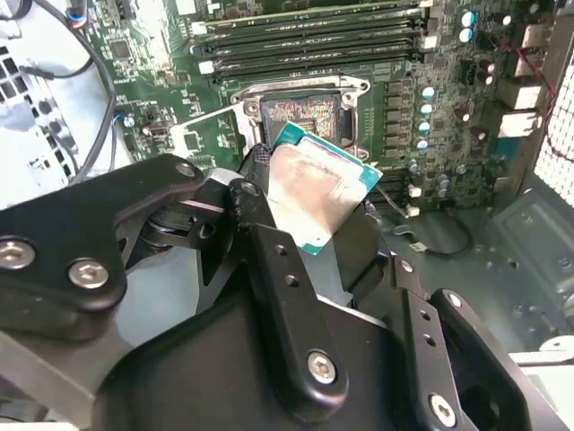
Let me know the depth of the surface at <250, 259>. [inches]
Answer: 3.4 inches.
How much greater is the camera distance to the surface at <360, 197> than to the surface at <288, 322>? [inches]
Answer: 3.1 inches.
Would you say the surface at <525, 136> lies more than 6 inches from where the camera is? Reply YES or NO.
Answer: YES.
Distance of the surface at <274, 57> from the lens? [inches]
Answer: 9.7 inches.
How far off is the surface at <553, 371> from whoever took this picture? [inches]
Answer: 8.0 inches.
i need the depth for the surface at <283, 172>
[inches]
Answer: 5.5 inches.
